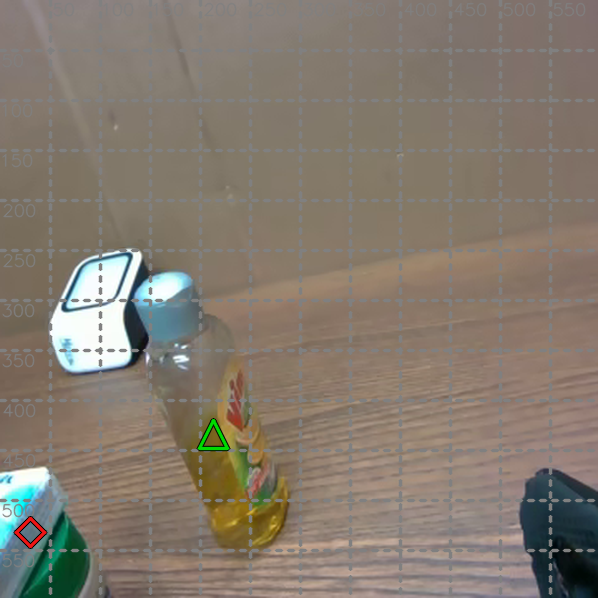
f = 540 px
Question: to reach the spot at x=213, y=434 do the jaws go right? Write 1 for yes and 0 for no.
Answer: 0

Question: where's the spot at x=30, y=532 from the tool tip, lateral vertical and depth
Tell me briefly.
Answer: It's 4.1 in to the left, 4.7 in down and 3.8 in forward.

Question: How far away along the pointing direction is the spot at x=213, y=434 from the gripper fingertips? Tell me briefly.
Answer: Approx. 6.3 in.

